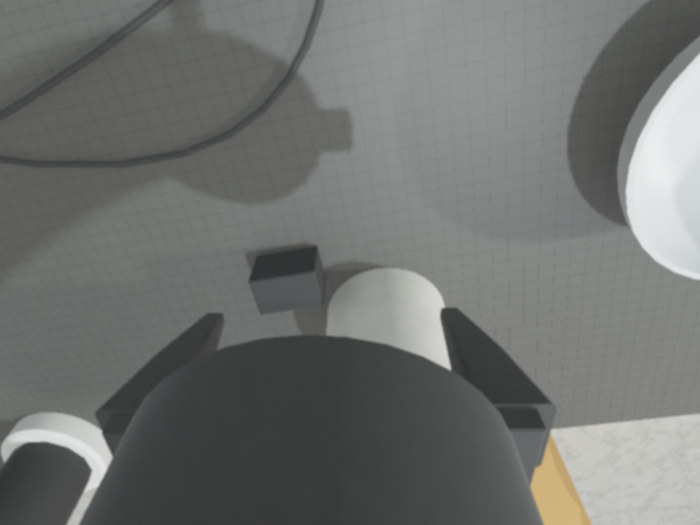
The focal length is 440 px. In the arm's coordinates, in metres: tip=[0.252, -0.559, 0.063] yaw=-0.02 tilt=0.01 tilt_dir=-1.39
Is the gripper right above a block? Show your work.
Block: at (288, 281)
Spot straight below the gripper: (339, 166)
Offset right in the picture ~ -0.033 m
Offset up in the picture ~ -0.061 m
Picture right, in the arm's axes = (cos(yaw), sin(yaw)) = (cos(-0.02), sin(-0.02)) = (1.000, -0.020)
Picture up, in the arm's axes = (-sin(yaw), cos(yaw)) = (0.020, 1.000)
Move = offset right * picture right + offset up * picture up = -0.033 * (1.000, -0.020) + (-0.061) * (0.020, 1.000) = (-0.034, -0.060) m
Target = tip + move = (0.252, -0.559) + (-0.034, -0.060) = (0.218, -0.619) m
Distance to move = sqrt((-0.034)**2 + (-0.060)**2) = 0.069 m
Lined up (within 0.02 m)? 0.069 >= 0.02, so no
